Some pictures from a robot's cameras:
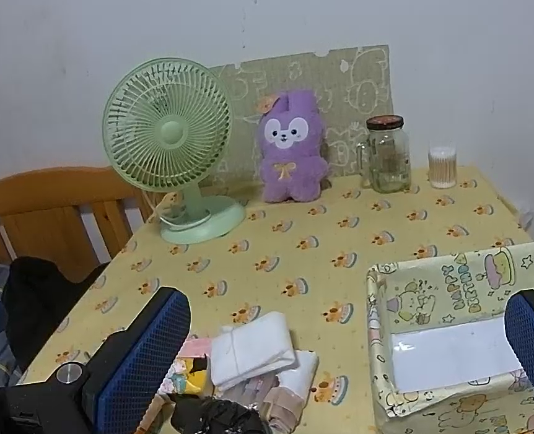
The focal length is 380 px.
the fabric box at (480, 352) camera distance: 31.6cm
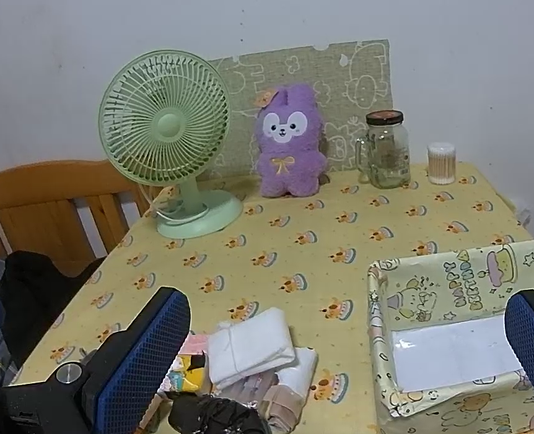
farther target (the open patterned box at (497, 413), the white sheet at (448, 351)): the white sheet
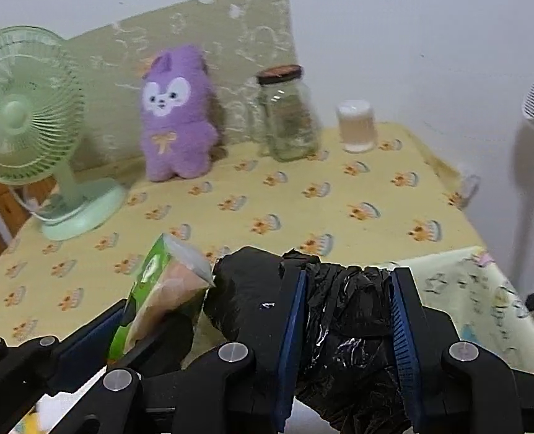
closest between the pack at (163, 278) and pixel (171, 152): the pack at (163, 278)
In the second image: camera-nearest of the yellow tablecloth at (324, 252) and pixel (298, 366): pixel (298, 366)
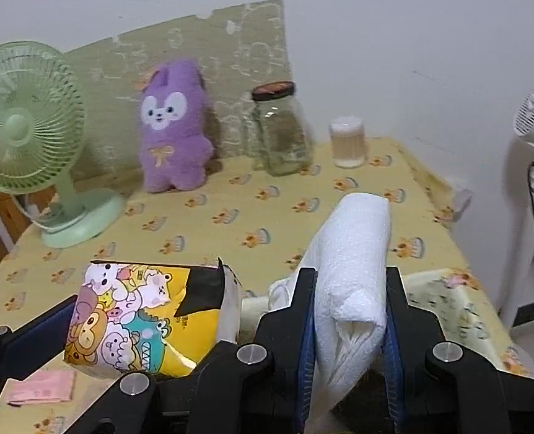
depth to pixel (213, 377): 7.6cm
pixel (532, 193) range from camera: 57.5cm
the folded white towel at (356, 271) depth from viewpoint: 9.6cm
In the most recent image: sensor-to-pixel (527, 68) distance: 59.3cm
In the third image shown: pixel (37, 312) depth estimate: 40.8cm
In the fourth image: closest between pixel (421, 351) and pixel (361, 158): pixel (421, 351)
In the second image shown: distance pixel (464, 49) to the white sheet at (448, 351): 63.4cm
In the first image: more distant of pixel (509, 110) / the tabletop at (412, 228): pixel (509, 110)
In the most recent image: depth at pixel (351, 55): 62.4cm
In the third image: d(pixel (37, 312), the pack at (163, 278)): 38.7cm
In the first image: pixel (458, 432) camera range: 22.4cm
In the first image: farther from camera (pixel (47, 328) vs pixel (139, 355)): pixel (47, 328)
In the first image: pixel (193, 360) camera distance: 38.5cm
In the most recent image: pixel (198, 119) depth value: 62.5cm
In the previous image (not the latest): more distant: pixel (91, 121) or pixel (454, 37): pixel (91, 121)
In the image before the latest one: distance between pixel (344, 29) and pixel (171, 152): 36.0cm
